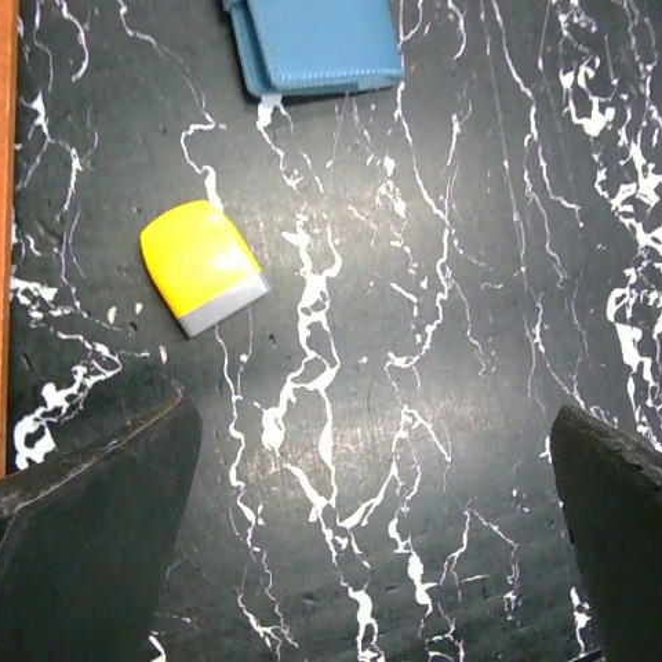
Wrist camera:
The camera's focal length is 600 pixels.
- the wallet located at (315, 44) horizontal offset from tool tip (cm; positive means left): +2.7
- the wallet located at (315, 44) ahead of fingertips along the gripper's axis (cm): 19.6
